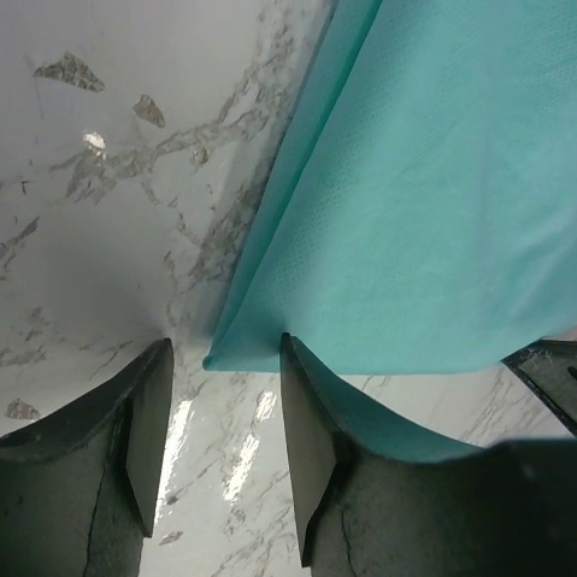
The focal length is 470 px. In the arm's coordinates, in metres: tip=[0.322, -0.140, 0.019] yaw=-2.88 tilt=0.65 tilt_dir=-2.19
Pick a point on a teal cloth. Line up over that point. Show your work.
Teal cloth: at (429, 235)
Spot straight below the gripper: (213, 340)
Offset right in the picture ~ 0.084 m
Offset up in the picture ~ 0.023 m
Picture right, in the arm's axes = (cos(yaw), sin(yaw)) = (cos(-2.88), sin(-2.88)) = (-0.966, -0.259)
Picture up, in the arm's axes = (-sin(yaw), cos(yaw)) = (0.259, -0.966)
Move = offset right * picture right + offset up * picture up = 0.084 * (-0.966, -0.259) + 0.023 * (0.259, -0.966) = (-0.075, -0.044) m
New position = tip + move = (0.322, -0.140) + (-0.075, -0.044) = (0.247, -0.184) m
Length of the move = sqrt((-0.075)**2 + (-0.044)**2) = 0.087 m
Lined up before the move (within 0.02 m)? 0.087 >= 0.02, so no
